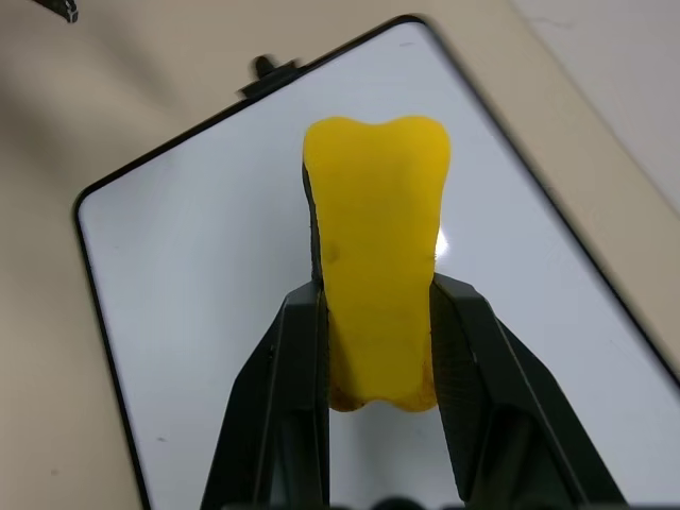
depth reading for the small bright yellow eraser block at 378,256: 0.091 meters
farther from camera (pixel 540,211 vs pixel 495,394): Pixel 540,211
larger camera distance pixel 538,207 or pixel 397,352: Pixel 538,207
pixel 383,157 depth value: 0.093 meters
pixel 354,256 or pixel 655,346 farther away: Pixel 655,346
